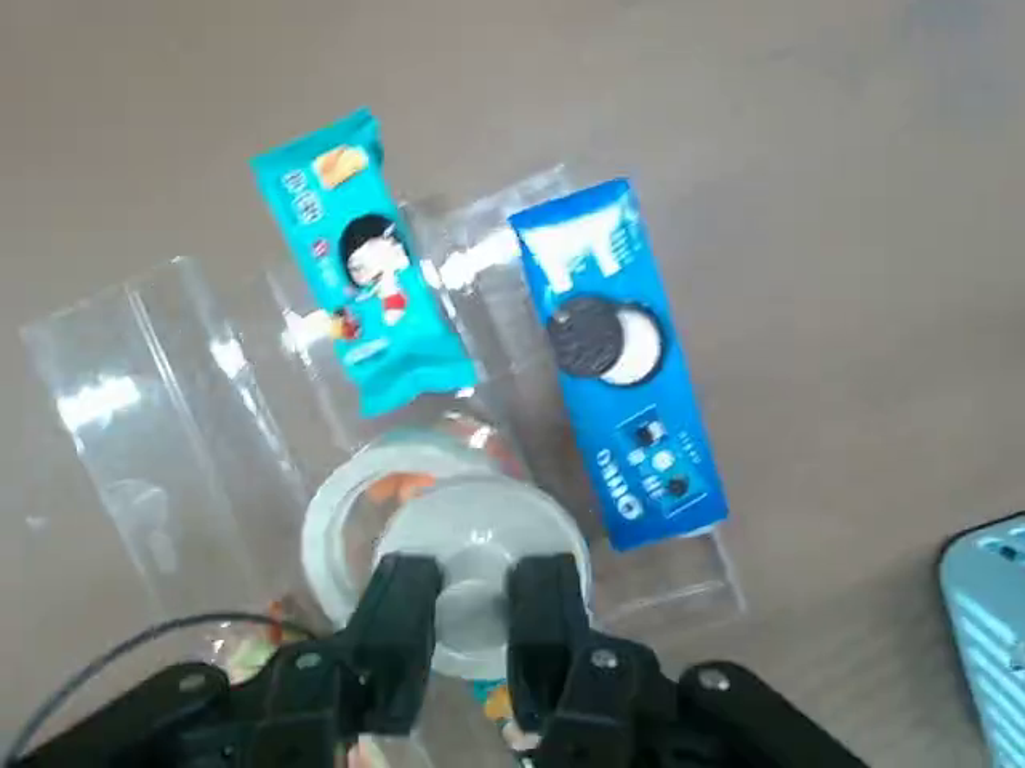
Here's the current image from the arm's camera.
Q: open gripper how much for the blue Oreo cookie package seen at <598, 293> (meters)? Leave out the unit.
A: 0.061
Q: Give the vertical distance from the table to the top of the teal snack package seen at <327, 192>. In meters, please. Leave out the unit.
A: 0.126
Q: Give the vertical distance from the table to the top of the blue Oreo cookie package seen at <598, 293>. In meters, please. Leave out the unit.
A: 0.086
